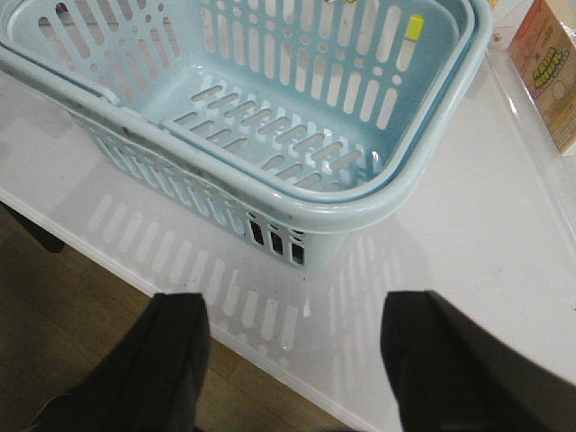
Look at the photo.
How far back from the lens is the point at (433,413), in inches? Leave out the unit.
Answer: 3.0
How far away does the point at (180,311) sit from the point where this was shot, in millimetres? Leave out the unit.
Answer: 103
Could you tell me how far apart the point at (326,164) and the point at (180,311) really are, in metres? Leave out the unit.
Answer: 0.363
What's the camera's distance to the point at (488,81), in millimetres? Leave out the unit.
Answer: 519
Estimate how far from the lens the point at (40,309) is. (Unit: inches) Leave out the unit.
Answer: 46.4
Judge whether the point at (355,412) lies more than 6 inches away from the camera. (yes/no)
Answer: Yes
